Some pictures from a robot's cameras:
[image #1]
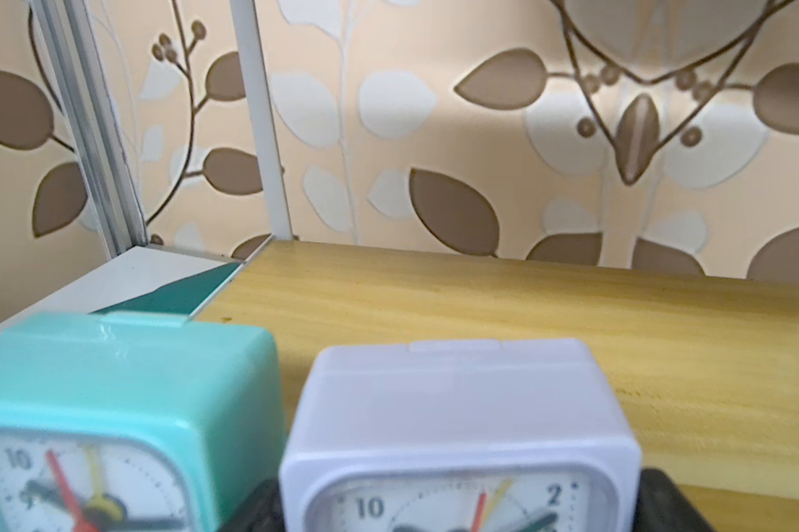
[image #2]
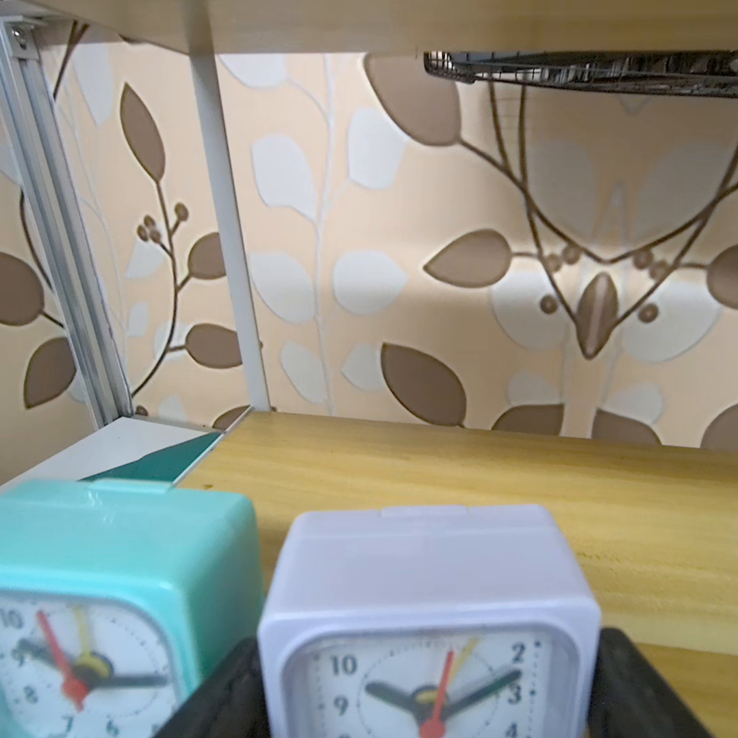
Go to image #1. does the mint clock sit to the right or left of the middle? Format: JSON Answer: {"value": "left"}
